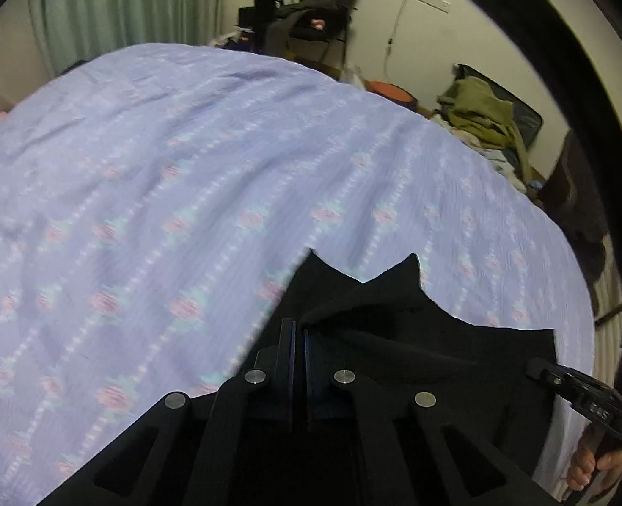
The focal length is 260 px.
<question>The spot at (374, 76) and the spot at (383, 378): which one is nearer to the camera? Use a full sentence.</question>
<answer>Comparing the spot at (374, 76) with the spot at (383, 378), the nearer to the camera is the spot at (383, 378).</answer>
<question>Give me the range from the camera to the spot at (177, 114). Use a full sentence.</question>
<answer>The camera is separated from the spot at (177, 114) by 283 mm.</answer>
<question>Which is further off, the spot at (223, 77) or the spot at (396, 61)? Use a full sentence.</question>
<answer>Comparing the spot at (223, 77) with the spot at (396, 61), the object at greater depth is the spot at (396, 61).</answer>
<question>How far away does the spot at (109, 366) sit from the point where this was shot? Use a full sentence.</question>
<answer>Along the camera's viewing axis, the spot at (109, 366) is 126 mm out.</answer>
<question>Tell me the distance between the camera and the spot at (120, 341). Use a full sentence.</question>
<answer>From the lens, the spot at (120, 341) is about 138 mm away.</answer>
